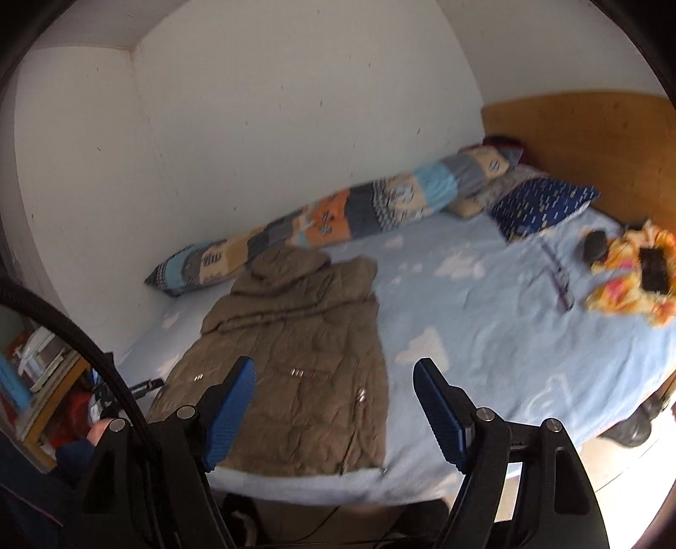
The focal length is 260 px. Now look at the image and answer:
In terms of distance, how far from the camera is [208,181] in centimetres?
136.9

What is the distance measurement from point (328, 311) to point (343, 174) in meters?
1.011

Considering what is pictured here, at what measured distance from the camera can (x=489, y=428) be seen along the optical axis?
0.065 metres

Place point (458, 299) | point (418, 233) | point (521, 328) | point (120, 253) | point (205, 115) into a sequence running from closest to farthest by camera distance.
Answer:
point (521, 328), point (458, 299), point (418, 233), point (120, 253), point (205, 115)

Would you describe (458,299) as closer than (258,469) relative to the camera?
No

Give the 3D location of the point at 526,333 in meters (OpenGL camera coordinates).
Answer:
(0.317, -0.069, -0.337)

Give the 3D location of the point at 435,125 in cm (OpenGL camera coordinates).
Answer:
(54.7, 89.1, -110.9)

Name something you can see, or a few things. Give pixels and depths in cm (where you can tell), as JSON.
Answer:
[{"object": "patchwork bolster", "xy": [338, 220], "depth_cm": 98.0}, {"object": "navy dotted pillow", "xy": [541, 203], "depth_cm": 52.3}, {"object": "wooden headboard", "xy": [592, 139]}]

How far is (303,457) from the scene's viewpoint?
11.86 inches

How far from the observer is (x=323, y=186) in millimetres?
1353

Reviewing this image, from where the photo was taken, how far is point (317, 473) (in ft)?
0.939

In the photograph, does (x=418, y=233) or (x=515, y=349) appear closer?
(x=515, y=349)

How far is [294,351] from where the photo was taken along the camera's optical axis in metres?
0.479

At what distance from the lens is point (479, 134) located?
3.566ft

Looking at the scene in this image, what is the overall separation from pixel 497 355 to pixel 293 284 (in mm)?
481

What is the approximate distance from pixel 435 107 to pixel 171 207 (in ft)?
5.511

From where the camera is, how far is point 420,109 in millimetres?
1072

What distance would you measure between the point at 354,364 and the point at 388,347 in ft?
0.275
